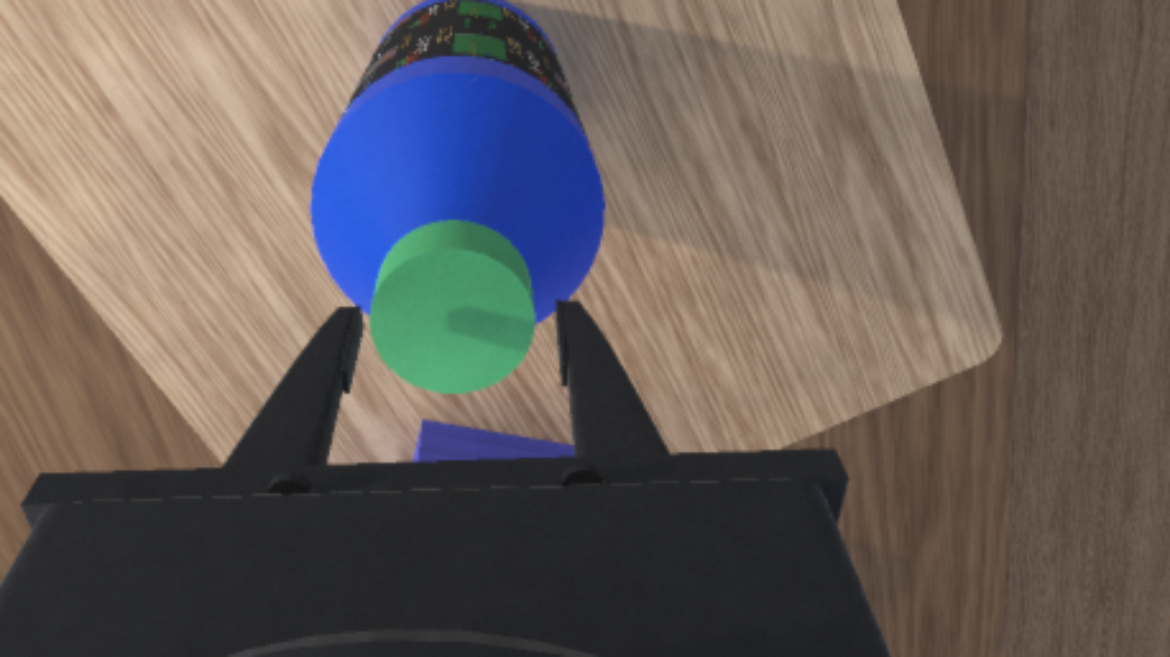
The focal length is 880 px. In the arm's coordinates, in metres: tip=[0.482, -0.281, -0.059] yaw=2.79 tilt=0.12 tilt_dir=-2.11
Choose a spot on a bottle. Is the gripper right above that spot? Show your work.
Bottle: at (458, 182)
Where the gripper would land: (460, 294)
Error right in the image ≈ 0.000 m
Error up in the image ≈ 0.012 m
Image right, in the arm's axes = (cos(yaw), sin(yaw)) = (cos(2.79), sin(2.79)) = (-0.939, 0.344)
Image up, in the arm's axes = (-sin(yaw), cos(yaw)) = (-0.344, -0.939)
Move = error right * image right + error up * image up = 0.000 * (-0.939, 0.344) + 0.012 * (-0.344, -0.939) = (-0.004, -0.011) m
Goal = tip + move = (0.482, -0.281) + (-0.004, -0.011) = (0.478, -0.292) m
Distance to move = sqrt((-0.004)^2 + (-0.011)^2) = 0.012 m
Lined up (within 0.02 m)? 0.012 < 0.02, so yes
